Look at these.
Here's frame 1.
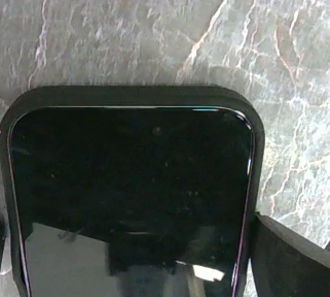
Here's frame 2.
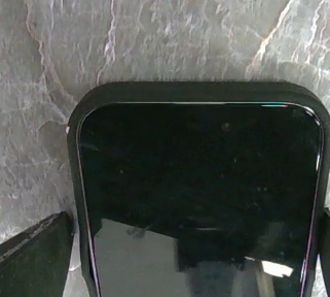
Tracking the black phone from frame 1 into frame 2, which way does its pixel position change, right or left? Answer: right
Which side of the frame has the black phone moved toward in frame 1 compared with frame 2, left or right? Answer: left
